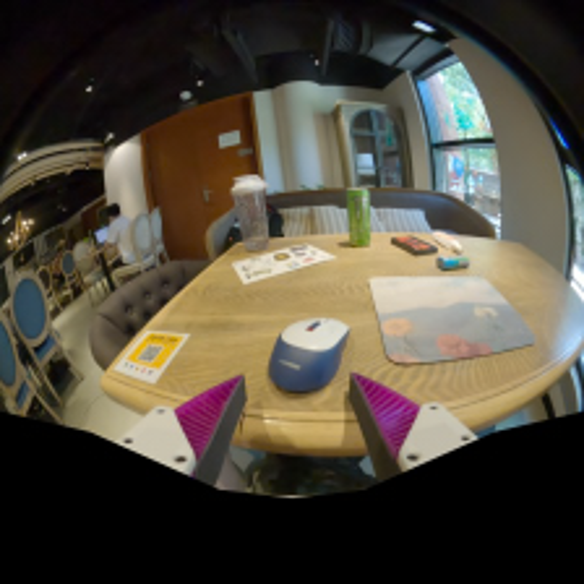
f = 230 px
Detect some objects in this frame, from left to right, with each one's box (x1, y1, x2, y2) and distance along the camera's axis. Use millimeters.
- gray tufted chair: [89, 261, 209, 370], 623 mm
- yellow QR code card: [115, 331, 190, 383], 269 mm
- brown wooden door: [143, 94, 258, 258], 2788 mm
- clear plastic tumbler: [232, 175, 269, 250], 555 mm
- white printed paper: [232, 245, 336, 284], 544 mm
- blue and white computer mouse: [269, 318, 349, 394], 207 mm
- green can: [347, 188, 370, 248], 510 mm
- mouse pad: [370, 276, 534, 362], 270 mm
- black and red box: [391, 235, 438, 256], 514 mm
- blue cylindrical object: [435, 256, 469, 271], 387 mm

